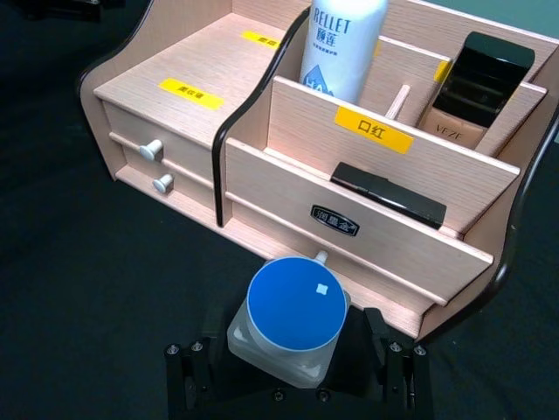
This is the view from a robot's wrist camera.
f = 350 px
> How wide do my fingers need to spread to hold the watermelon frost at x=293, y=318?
Approx. 0.051 meters.
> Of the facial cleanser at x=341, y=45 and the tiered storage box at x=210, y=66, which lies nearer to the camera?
The facial cleanser.
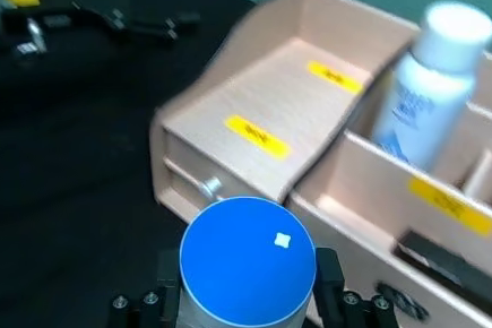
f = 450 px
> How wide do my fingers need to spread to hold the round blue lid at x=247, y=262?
Approx. 0.046 meters.
